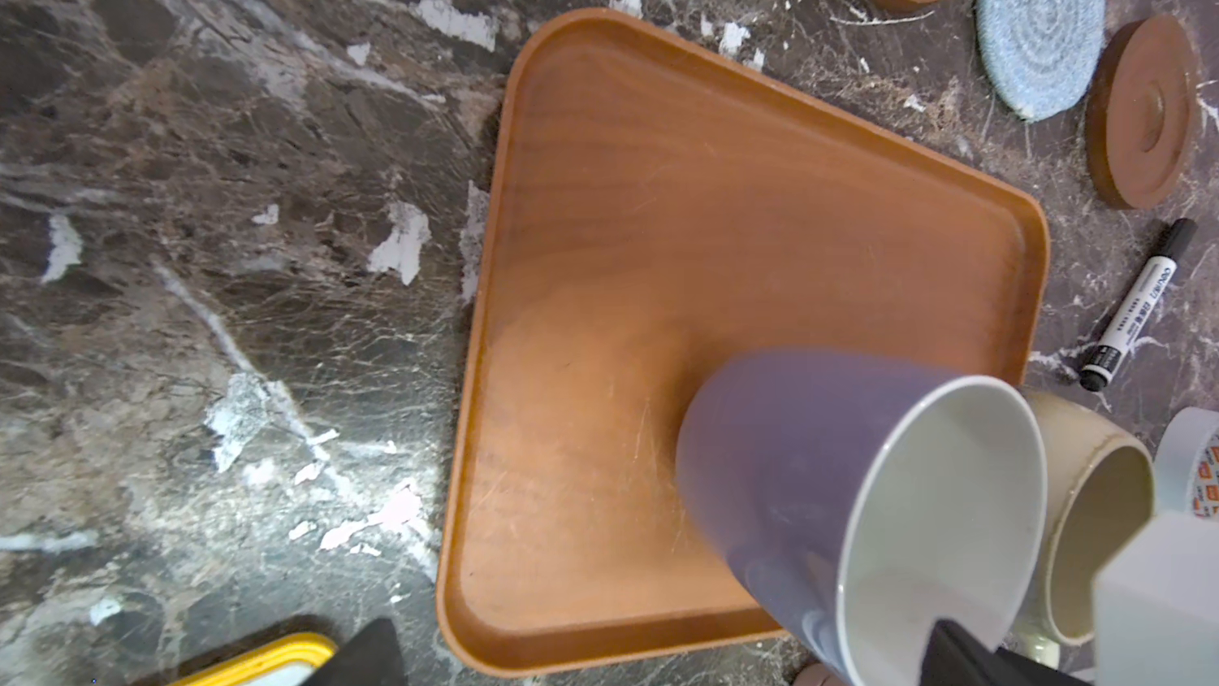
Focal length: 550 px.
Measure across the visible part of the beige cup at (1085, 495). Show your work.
Physical span ≈ 9.2 cm
Edges: (1075, 646), (1092, 410)
Span in the image = √((1092 − 1075)² + (646 − 410)²) = 237 px
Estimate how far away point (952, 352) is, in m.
0.301
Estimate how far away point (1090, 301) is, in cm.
36.5
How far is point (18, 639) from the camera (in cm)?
14.7
